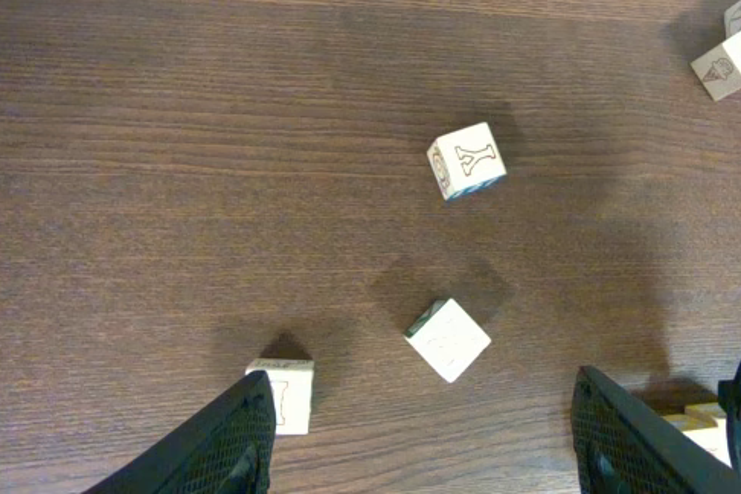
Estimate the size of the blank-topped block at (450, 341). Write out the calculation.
True size ≈ 3.5 cm
Endpoints: (422, 313), (472, 363)
Apparent size = √((472 − 422)² + (363 − 313)²) = 71 px
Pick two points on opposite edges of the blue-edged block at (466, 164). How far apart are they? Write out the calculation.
True size ≈ 3.2 cm
Endpoints: (455, 132), (476, 189)
Apparent size = √((476 − 455)² + (189 − 132)²) = 61 px
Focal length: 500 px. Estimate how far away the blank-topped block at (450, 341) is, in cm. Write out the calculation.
Depth = focal length × true size ÷ apparent size = 500 × 3.5 ÷ 71 = 24.6 cm
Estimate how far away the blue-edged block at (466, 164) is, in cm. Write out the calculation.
Depth = focal length × true size ÷ apparent size = 500 × 3.2 ÷ 61 = 26.2 cm
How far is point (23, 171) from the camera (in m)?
0.252
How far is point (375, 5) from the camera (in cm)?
29.7
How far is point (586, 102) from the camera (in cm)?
31.2
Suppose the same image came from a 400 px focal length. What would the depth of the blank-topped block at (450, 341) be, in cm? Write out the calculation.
Depth = focal length × true size ÷ apparent size = 400 × 3.5 ÷ 71 = 19.7 cm
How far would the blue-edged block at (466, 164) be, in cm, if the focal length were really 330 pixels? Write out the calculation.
Depth = focal length × true size ÷ apparent size = 330 × 3.2 ÷ 61 = 17.3 cm
